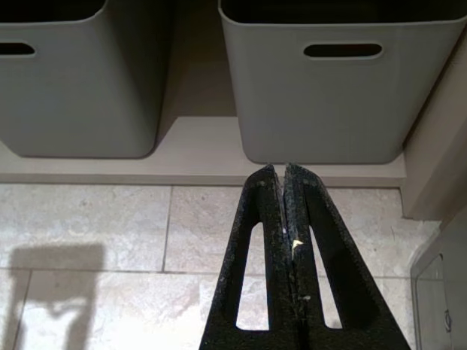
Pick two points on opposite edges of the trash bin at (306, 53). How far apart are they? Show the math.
True size ≈ 22.5 cm
Edge pixels: (228, 53), (448, 53)
Apparent size = 448 - 228 = 220 px
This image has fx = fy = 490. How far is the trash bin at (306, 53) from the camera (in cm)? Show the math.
Depth = focal length × true size / apparent size = 490 × 22.5 / 220 = 50.1 cm
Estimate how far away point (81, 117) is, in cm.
63.4
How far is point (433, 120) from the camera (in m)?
0.586
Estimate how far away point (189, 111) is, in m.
0.776
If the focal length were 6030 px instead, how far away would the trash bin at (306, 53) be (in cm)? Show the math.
Depth = focal length × true size / apparent size = 6030 × 22.5 / 220 = 616.7 cm
